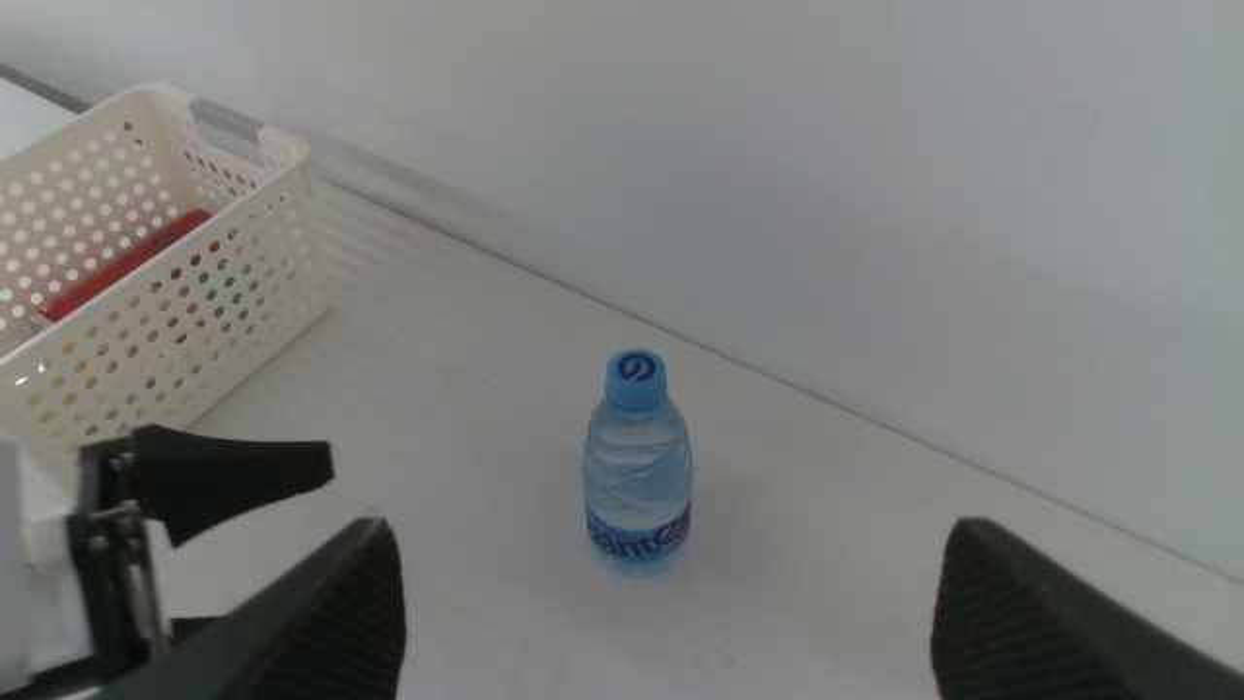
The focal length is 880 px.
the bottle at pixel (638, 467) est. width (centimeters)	5.8
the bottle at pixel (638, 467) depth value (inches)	18.3
